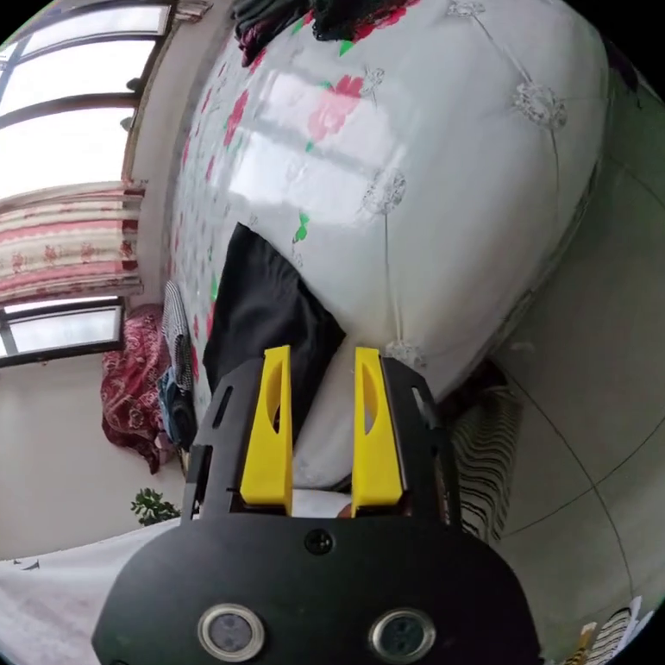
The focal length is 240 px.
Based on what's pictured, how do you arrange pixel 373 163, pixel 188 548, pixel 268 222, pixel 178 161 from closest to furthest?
1. pixel 188 548
2. pixel 373 163
3. pixel 268 222
4. pixel 178 161

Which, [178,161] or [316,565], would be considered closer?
[316,565]

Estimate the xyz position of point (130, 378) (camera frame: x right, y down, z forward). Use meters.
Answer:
(-1.347, 0.276, 1.250)

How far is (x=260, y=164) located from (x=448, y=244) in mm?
280

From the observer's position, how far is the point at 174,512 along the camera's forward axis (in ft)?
2.722

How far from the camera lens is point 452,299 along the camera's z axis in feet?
0.370

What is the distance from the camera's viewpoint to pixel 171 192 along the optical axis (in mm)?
1281

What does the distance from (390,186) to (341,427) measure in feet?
0.556

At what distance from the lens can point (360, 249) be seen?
0.497 feet

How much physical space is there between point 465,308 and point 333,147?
162 mm

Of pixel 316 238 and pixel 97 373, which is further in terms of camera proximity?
pixel 97 373

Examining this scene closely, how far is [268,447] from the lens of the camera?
0.068 m

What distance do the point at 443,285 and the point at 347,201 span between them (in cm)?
9.4

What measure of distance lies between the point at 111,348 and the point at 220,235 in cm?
169.3

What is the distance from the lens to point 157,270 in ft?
5.027

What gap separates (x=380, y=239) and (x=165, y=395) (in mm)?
1046

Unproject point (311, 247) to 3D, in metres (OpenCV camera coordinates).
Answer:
(-0.016, -0.069, 0.193)

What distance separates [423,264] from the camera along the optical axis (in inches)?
4.72

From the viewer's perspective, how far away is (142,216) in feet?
4.043

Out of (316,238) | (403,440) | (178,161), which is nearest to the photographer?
(403,440)

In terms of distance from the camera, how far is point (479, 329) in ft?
0.383

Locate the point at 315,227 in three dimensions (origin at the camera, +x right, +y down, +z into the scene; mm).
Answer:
(-13, -85, 188)
